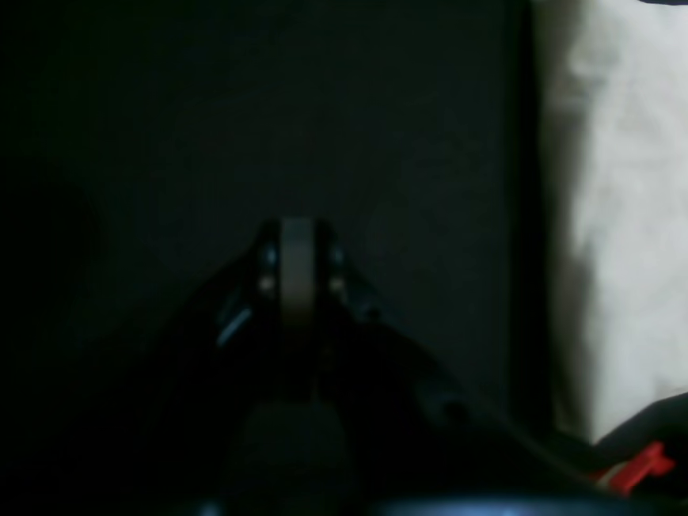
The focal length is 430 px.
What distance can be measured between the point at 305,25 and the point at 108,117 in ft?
0.28

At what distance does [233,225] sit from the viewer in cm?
16.4

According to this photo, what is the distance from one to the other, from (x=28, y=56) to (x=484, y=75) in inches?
7.50

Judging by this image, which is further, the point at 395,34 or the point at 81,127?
the point at 395,34

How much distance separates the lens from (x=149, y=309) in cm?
15.1

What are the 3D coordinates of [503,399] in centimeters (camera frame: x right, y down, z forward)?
(7.5, 6.8, 21.5)

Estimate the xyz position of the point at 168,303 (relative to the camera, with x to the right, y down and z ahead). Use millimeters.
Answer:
(-66, 17, 154)

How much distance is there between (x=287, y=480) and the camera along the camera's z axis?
172 mm

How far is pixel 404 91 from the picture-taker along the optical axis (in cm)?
19.6

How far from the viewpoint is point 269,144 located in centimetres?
17.0

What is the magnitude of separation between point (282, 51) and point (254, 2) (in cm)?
2.0

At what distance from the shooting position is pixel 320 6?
7.03 inches

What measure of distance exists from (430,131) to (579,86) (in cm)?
8.0

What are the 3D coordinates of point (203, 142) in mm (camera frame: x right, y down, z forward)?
(-54, -44, 159)

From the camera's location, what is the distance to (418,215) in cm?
19.9

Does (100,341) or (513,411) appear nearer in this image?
(100,341)

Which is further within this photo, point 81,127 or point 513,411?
point 513,411

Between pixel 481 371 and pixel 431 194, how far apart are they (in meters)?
0.09

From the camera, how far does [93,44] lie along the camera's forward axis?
0.468 feet

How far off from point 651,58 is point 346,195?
18.4 cm

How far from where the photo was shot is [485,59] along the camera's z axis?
0.708 feet
